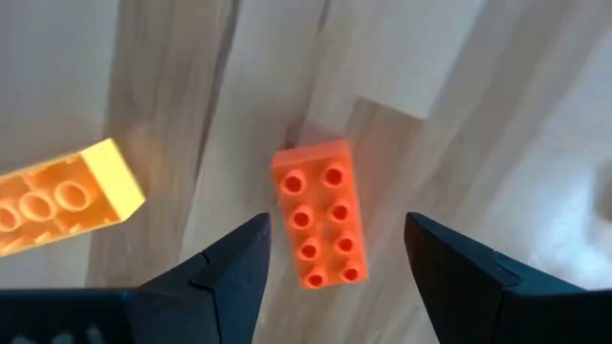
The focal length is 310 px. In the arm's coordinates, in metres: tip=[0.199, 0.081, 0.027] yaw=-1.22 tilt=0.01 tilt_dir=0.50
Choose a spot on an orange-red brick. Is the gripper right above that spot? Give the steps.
Orange-red brick: pixel (320, 215)
Spot straight below the gripper: (339, 213)
Error right in the image: about -0.007 m
Error up in the image: about -0.002 m
Image right, in the arm's axes = (cos(yaw), sin(yaw)) = (cos(-1.22), sin(-1.22)) = (0.344, -0.939)
Image up, in the arm's axes = (-sin(yaw), cos(yaw)) = (0.939, 0.344)
Move = error right * image right + error up * image up = -0.007 * (0.344, -0.939) + (-0.002) * (0.939, 0.344) = (-0.004, 0.006) m
Target = tip + move = (0.199, 0.081) + (-0.004, 0.006) = (0.195, 0.087) m
Length of the move = sqrt((-0.004)^2 + 0.006^2) = 0.007 m
Lined up (within 0.02 m)? 0.007 < 0.02, so yes
